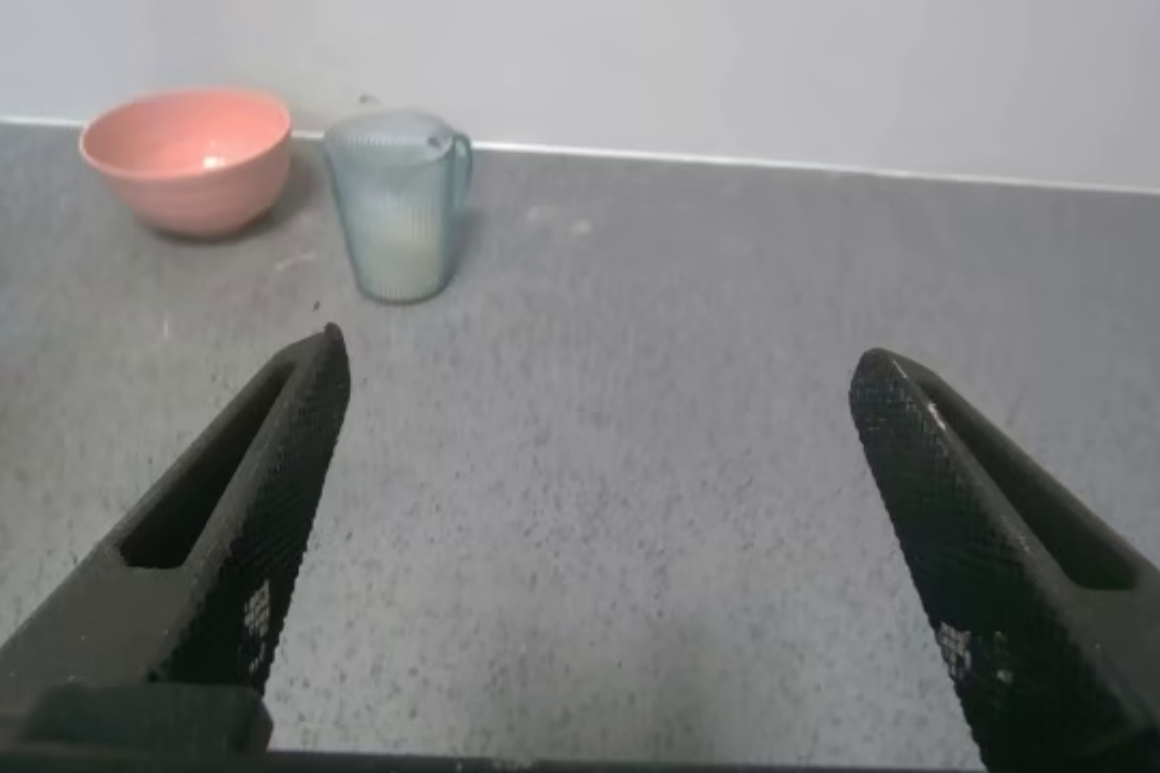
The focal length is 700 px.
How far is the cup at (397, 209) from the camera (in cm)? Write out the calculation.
Actual span: about 12.9 cm
Edges: (397, 112), (397, 301)
Span in pixels = 301 - 112 = 189 px
Distance = focal length * actual span / span in pixels = 700 * 12.9 / 189 = 47.8 cm
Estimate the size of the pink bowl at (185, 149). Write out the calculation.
Actual span: about 13.8 cm
Edges: (89, 162), (288, 162)
Span in pixels = 288 - 89 = 199 px
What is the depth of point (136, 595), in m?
0.071
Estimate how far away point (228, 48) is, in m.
0.627
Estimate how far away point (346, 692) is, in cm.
30.8
